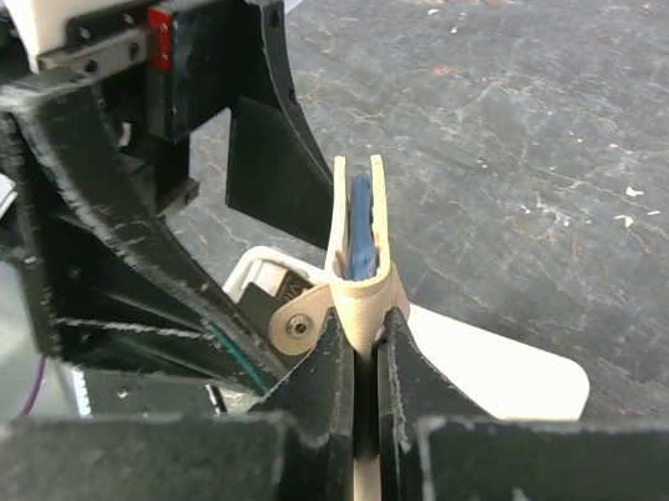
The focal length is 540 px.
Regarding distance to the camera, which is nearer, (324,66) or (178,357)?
(178,357)

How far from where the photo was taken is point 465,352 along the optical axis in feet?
1.08

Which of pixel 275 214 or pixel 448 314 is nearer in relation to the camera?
pixel 275 214

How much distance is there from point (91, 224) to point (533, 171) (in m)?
0.36

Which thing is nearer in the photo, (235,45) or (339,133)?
(235,45)

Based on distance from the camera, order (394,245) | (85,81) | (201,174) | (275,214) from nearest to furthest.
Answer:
(85,81) < (275,214) < (394,245) < (201,174)

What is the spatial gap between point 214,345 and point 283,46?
127mm

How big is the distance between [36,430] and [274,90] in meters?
0.20

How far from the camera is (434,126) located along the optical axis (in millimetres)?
495

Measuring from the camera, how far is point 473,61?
1.691 feet

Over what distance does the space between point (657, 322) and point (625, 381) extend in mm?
44

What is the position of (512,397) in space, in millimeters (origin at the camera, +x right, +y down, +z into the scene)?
(100, 83, 297)

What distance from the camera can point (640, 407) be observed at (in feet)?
1.02

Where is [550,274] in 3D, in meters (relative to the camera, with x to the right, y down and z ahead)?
(0.156, 0.017, 0.377)

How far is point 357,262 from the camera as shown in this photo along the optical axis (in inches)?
4.63

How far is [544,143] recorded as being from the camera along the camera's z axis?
17.08 inches

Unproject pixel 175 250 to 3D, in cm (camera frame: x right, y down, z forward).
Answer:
(-4.7, 0.0, 16.5)

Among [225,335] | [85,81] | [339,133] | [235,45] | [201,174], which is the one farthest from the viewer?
[201,174]

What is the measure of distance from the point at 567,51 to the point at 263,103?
0.36m

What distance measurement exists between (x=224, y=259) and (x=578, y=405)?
35.5 cm

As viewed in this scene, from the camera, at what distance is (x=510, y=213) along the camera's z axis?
41.6 centimetres

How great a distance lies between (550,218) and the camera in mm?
399

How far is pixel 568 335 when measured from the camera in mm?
351
